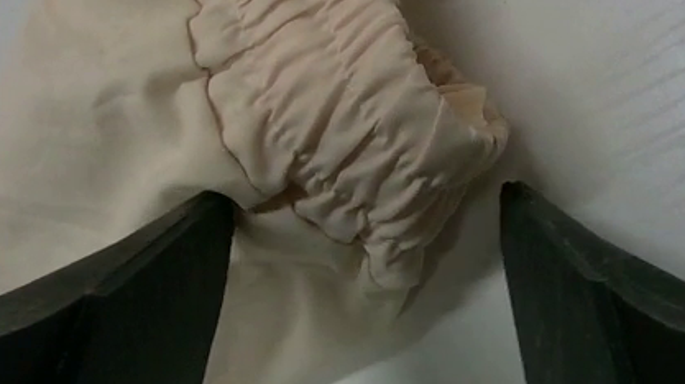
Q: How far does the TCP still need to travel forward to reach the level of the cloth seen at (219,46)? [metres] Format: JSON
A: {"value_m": 0.024}
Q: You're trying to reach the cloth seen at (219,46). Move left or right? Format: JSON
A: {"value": "left"}
